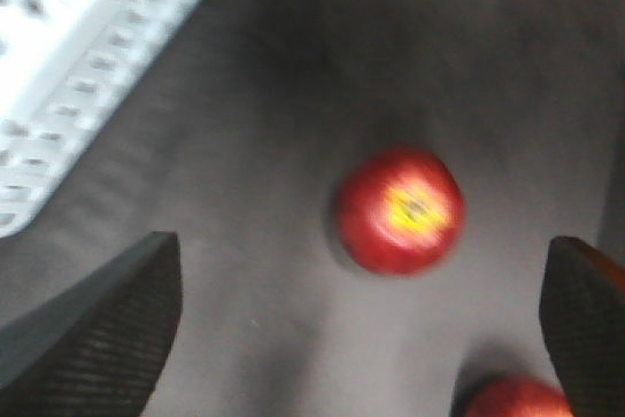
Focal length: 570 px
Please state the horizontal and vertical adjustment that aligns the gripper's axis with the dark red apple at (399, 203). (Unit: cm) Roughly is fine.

2 cm right, then 8 cm down.

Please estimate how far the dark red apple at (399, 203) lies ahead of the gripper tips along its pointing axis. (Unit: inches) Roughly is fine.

Around 7 in.

